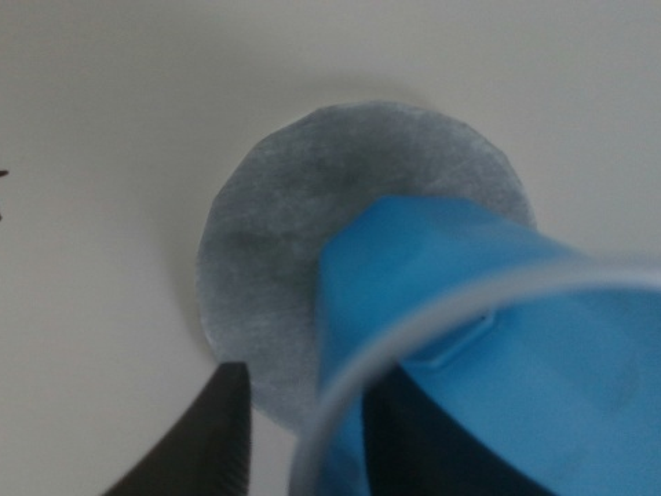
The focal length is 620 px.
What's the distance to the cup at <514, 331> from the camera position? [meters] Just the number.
0.163

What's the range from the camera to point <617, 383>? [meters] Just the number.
0.179

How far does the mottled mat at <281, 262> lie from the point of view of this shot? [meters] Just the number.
0.155

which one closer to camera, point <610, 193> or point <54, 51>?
point <54, 51>

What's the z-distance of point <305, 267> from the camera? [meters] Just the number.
0.156

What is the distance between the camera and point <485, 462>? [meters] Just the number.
0.080

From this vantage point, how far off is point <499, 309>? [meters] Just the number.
0.160

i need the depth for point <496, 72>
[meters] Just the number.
0.173

